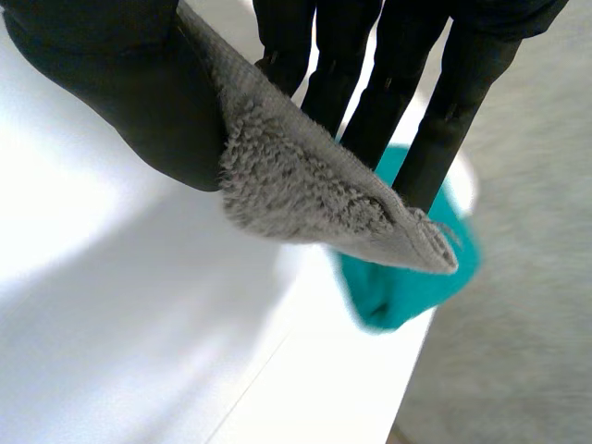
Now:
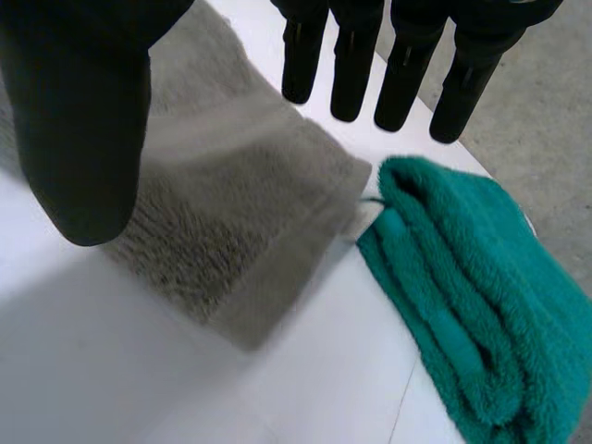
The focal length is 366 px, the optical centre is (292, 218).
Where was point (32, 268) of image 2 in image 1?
[111, 201]
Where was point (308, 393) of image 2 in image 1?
[259, 280]
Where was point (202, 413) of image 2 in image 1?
[198, 281]
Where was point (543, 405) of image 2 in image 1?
[397, 298]
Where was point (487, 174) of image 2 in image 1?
hidden
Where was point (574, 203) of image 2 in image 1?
[510, 169]
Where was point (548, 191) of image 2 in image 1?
[491, 156]
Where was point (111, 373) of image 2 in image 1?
[153, 257]
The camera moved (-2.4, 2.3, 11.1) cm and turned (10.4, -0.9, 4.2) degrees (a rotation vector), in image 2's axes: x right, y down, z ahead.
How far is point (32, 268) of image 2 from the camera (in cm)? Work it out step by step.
In image 1: (111, 201)
Lens distortion: small
Without the rotation = (111, 201) rotated by (-10.4, 0.9, -4.2) degrees = (118, 281)
Disparity in x = 118 - 32 = 86 px
Pixels from centre = 118 - 292 = -174 px
Depth = (focal length × move right - pixels from centre × move ahead) / disparity = (366 × (-2.4) - (-174) × 11.1) / 86 = (-878.4 - (-1931.4)) / 86 = 1053 / 86 = 12.2 cm
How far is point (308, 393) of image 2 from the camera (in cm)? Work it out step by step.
In image 1: (259, 280)
Lens distortion: small
Without the rotation = (259, 280) rotated by (-10.4, 0.9, -4.2) degrees = (271, 353)
Disparity in y = 353 - 393 = -40 px
Pixels from centre = 353 - 218 = 135 px
Depth = (focal length × move down - pixels from centre × move ahead) / disparity = (366 × 2.3 - 135 × 11.1) / (-40) = (841.8 - 1498.5) / (-40) = -656.7 / (-40) = 16.4 cm
